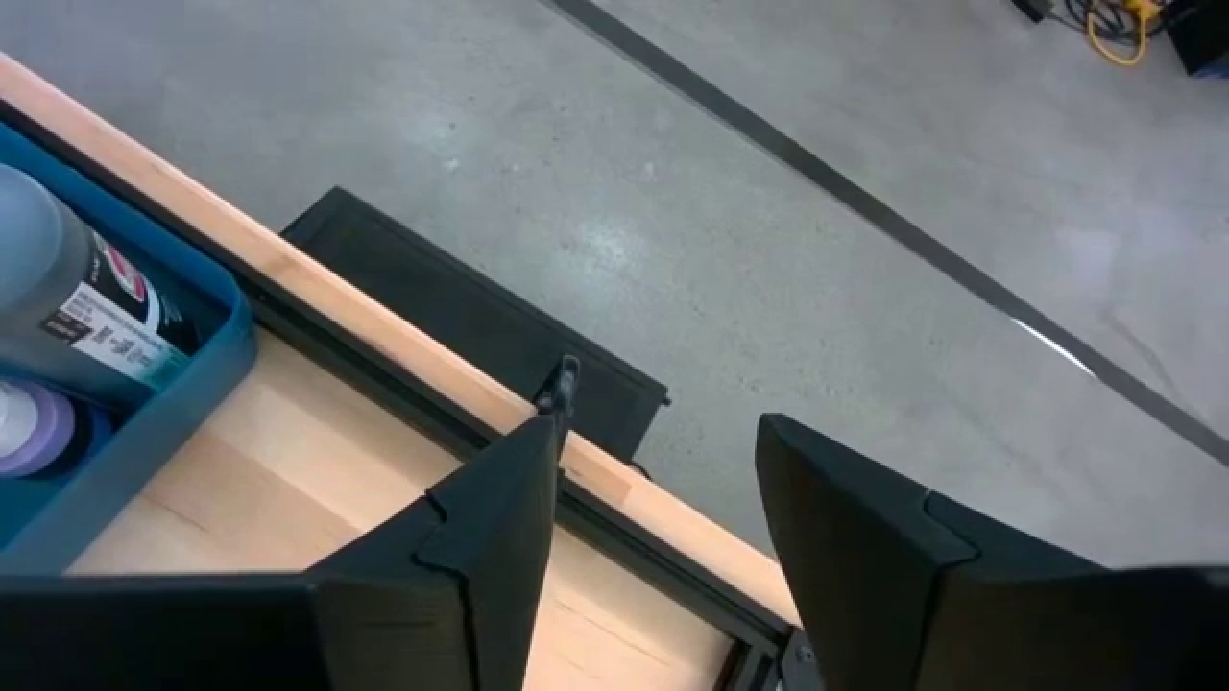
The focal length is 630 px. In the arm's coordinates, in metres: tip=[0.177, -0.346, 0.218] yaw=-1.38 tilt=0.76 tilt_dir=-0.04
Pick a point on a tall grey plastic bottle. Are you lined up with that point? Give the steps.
Tall grey plastic bottle: at (96, 334)
Spot straight below the gripper: (537, 537)
Error right in the image ≈ -0.158 m
Error up in the image ≈ 0.052 m
Image right, in the arm's axes = (cos(yaw), sin(yaw)) = (cos(-1.38), sin(-1.38)) = (0.190, -0.982)
Image up, in the arm's axes = (-sin(yaw), cos(yaw)) = (0.982, 0.190)
Move = error right × image right + error up × image up = -0.158 × (0.190, -0.982) + 0.052 × (0.982, 0.190) = (0.021, 0.165) m
Target = tip + move = (0.177, -0.346) + (0.021, 0.165) = (0.198, -0.181) m
Length of the move = √(0.021² + 0.165²) = 0.166 m
Lined up (within 0.02 m)? 0.166 ≥ 0.02, so no
